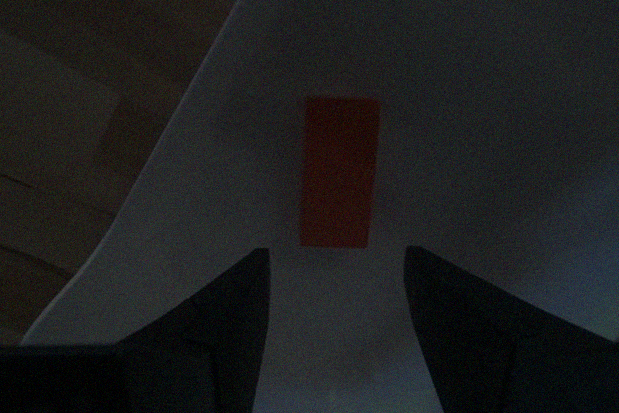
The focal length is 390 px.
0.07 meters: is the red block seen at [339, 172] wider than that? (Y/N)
N

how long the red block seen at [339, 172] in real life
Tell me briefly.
Roughly 0.061 meters.

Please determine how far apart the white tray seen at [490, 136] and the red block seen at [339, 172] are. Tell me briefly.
About 0.069 meters apart.

